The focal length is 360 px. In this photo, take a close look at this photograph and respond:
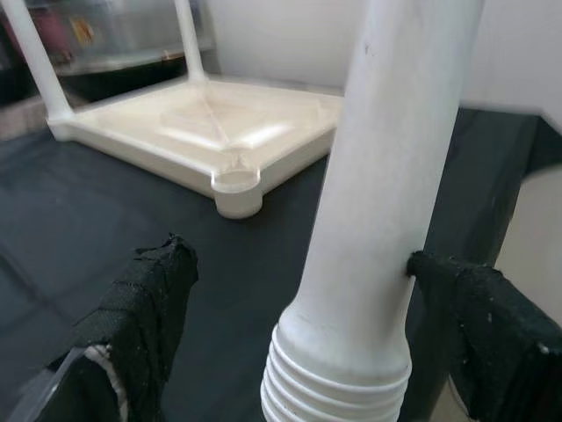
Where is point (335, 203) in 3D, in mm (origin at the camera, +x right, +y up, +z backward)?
(17, 3, -117)

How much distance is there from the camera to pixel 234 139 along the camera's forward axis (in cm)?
56.5

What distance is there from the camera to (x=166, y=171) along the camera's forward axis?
51.6cm

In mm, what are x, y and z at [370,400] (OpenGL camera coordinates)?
(28, -61, -115)

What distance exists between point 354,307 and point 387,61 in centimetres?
7.9

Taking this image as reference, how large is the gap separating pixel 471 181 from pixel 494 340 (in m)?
0.436

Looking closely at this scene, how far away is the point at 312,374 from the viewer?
0.385ft

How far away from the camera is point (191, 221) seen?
1.381 ft

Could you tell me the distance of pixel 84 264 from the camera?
0.374 meters

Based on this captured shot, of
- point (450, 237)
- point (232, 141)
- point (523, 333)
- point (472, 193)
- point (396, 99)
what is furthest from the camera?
point (232, 141)

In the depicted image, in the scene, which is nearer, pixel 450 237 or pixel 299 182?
pixel 450 237

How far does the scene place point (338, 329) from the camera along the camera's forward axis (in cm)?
11.9

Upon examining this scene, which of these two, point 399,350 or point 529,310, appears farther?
point 399,350

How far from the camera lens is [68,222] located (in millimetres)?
448

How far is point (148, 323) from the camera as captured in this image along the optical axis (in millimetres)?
71

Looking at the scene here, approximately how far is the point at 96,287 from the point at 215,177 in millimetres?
175

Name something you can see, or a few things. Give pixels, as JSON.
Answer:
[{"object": "round empty socket", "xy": [235, 183]}]

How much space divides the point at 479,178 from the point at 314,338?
1.375ft
